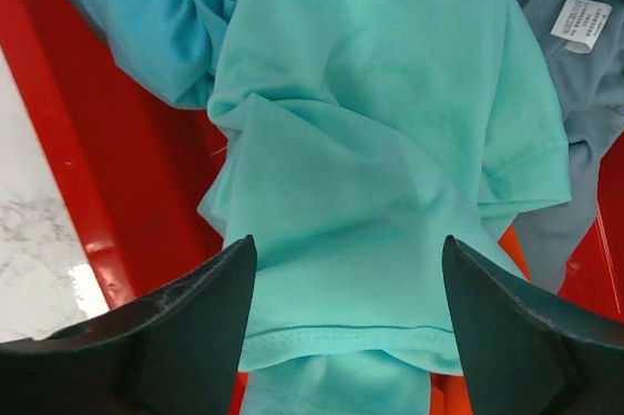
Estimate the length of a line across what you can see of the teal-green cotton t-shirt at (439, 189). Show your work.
Actual size ≈ 17.7 cm
Edge pixels: (211, 189), (568, 189)
Size in pixels = 568 − 211 = 357 px
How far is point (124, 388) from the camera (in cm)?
6.2
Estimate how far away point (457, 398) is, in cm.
23.2
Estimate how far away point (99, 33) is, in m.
0.182
